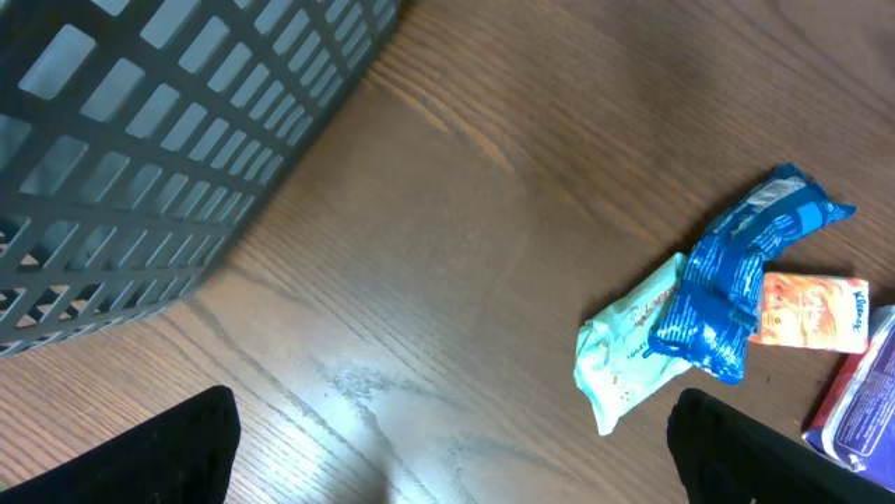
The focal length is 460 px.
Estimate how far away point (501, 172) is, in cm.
37.4
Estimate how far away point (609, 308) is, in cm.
33.9
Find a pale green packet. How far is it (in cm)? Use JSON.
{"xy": [623, 371], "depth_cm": 32.6}
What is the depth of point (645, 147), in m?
0.369
